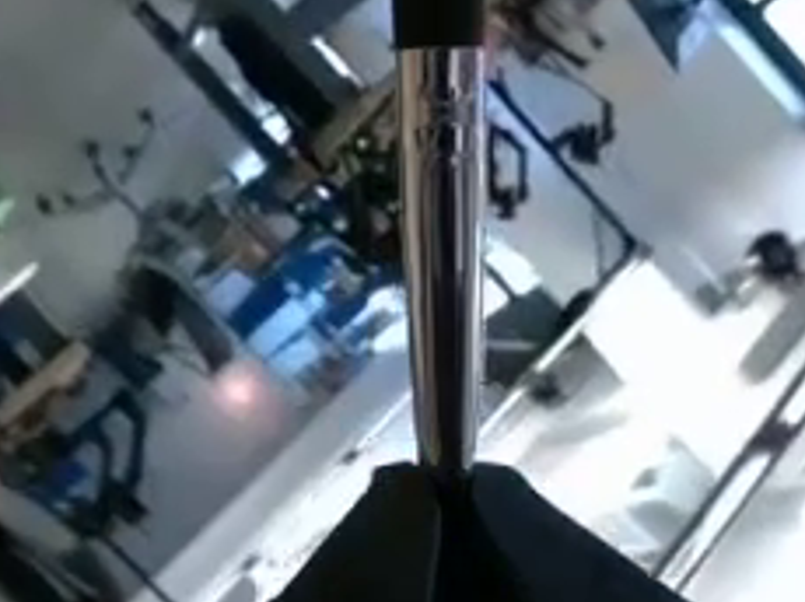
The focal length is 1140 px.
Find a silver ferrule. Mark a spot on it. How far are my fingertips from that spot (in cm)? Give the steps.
Where the fingertips would meet: at (471, 524), depth ≈ 10.9 cm
Silver ferrule: at (442, 71), depth ≈ 9.6 cm
Ahead = object depth - fingertip depth = 9.6 - 10.9 = -1.3 cm
Right of the fingertips ≈ -0.4 cm
Down from the fingertips ≈ -4.0 cm
Straight-line distance = √(ahead² + right² + down²) = √((-1.3)² + (-0.4)² + (-4.0)²) = 4.2 cm
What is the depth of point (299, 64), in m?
3.49
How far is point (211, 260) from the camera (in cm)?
398.0
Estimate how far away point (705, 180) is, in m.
4.39
